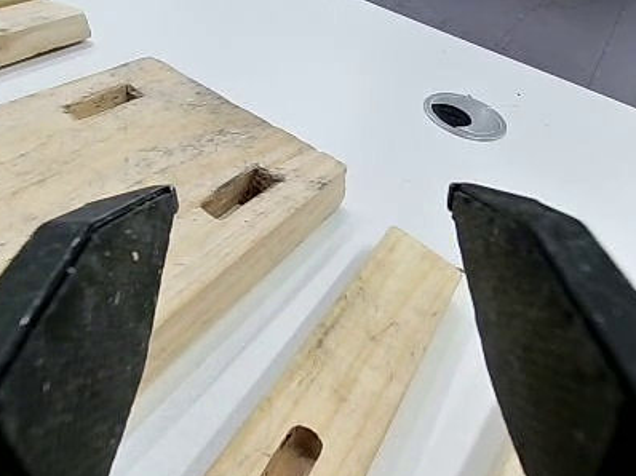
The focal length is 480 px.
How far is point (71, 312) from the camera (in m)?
0.064
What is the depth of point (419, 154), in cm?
29.2
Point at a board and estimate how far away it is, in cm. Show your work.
Position in the image: (298, 459)
Endpoints: (285, 373), (380, 443)
Size in the image = √((380 − 285)² + (443 − 373)²) = 118 px
Physical size ≈ 3.3 cm
Distance from the camera = focal length × physical size / size in the image = 480 × 3.3 / 118 = 13.4 cm
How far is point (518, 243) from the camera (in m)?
0.074
